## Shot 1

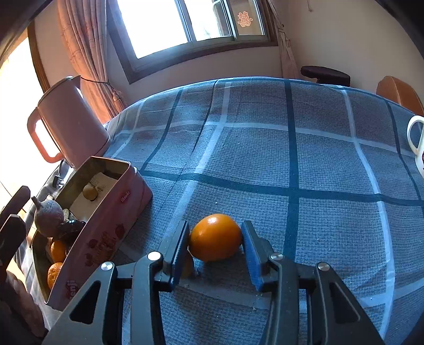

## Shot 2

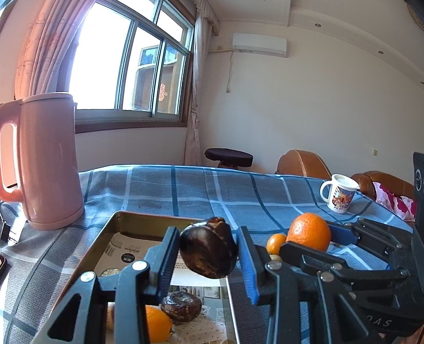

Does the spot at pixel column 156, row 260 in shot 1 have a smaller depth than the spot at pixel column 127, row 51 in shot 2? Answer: yep
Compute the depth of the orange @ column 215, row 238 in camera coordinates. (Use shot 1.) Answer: 4 inches
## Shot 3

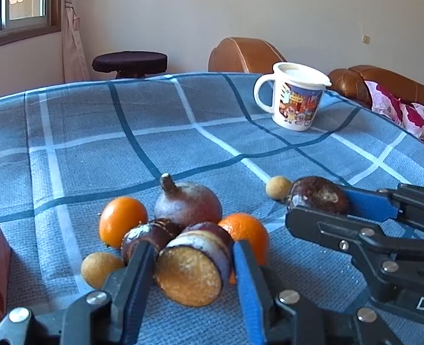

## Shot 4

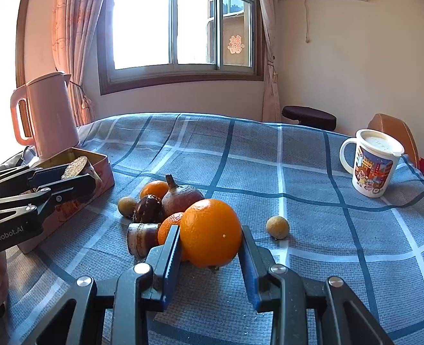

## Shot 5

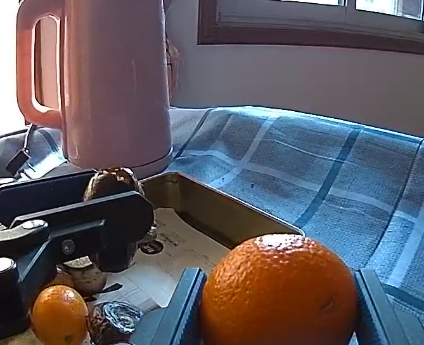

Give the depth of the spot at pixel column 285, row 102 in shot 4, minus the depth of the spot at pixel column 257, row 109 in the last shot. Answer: 72 inches
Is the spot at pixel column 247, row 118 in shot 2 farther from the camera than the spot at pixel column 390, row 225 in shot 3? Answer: yep
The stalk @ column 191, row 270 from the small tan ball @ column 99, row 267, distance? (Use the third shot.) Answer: 3 inches
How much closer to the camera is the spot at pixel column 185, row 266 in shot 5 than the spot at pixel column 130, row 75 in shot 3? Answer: 62 inches
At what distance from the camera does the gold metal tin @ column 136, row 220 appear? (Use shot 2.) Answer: 9 inches
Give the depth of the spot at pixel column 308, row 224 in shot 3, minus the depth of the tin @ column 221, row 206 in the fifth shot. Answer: -7 inches
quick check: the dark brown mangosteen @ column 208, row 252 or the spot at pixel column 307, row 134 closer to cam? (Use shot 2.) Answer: the dark brown mangosteen @ column 208, row 252
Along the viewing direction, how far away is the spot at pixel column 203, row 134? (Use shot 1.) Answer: 9 inches
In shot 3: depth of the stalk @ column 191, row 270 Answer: 4 inches
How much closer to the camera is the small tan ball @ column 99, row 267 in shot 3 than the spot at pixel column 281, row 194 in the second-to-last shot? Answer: 5 inches
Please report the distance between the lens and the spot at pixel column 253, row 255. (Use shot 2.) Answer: 3 inches
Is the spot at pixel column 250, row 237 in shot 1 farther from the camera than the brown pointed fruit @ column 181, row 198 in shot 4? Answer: nope
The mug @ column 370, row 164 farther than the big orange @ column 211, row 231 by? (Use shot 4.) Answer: 6 inches
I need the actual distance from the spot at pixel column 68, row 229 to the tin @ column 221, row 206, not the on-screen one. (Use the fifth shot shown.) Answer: 8 inches
